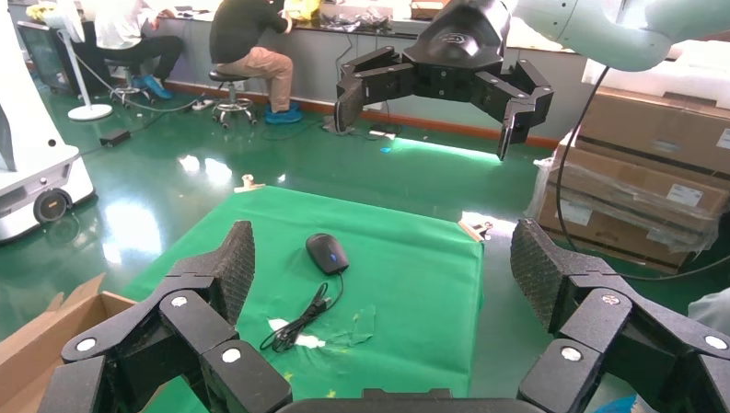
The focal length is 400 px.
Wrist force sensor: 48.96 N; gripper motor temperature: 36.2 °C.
Which one is closer up, the mouse located at (327, 253) or the point at (681, 210)? mouse located at (327, 253)
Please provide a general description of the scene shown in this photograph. The view looks past black gripper jaws toward a green cloth on which a black corded computer mouse rests. Another black gripper hangs from a pale robotic arm above, and cardboard boxes are visible on both sides. In the background, people sit on stools at a long counter in a room with a glossy green floor.
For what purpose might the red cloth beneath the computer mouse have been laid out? The cloth is green, not red.
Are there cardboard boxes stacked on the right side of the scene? Yes, cardboard boxes are stacked on the right side.
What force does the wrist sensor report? The wrist sensor reports a force of 48.96 N.
Work out whether the point at (456, 331) or the point at (98, 109) is the more distant one. point at (98, 109)
